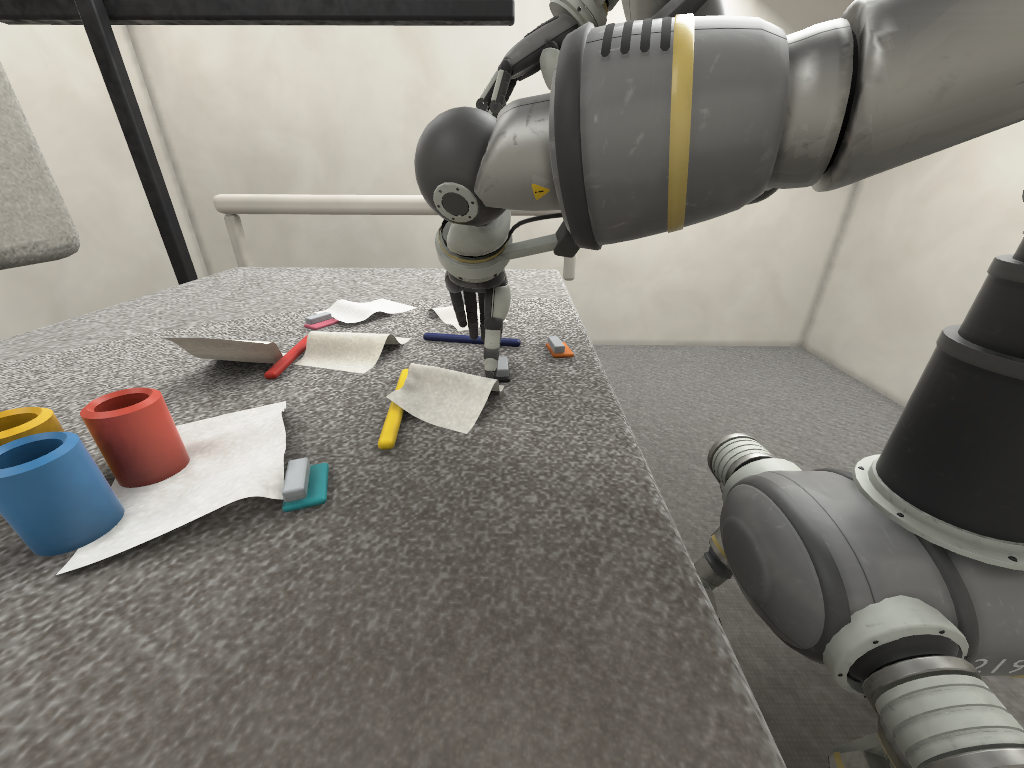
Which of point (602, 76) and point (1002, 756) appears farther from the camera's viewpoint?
point (1002, 756)

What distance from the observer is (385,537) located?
257 mm

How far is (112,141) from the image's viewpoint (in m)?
1.850

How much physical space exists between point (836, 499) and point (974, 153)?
2104 mm

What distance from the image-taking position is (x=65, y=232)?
1050 millimetres

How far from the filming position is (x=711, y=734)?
16.6 cm

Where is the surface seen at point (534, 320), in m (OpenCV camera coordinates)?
(0.037, -0.103, 0.655)

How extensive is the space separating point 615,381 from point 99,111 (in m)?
2.690

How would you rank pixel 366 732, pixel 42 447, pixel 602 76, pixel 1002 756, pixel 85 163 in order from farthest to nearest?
pixel 85 163 > pixel 1002 756 > pixel 42 447 > pixel 602 76 > pixel 366 732

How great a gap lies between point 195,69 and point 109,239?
3.089ft

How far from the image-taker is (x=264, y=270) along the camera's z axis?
3.290 ft

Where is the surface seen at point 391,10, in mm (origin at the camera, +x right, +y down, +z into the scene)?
(-336, -1042, 1122)

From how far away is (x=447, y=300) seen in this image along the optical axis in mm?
762

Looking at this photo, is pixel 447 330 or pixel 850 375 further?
pixel 850 375

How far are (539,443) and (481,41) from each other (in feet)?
7.575

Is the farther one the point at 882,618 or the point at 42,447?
the point at 882,618

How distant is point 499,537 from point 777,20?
8.895 ft

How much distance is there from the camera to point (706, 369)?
7.460ft

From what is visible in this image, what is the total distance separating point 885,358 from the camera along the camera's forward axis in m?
2.000

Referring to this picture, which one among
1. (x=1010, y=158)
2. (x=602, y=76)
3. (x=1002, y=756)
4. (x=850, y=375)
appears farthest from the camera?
(x=850, y=375)

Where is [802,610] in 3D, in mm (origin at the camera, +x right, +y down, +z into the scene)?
(339, 265, 470)

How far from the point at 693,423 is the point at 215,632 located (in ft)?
5.998

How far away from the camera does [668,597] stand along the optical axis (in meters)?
0.221
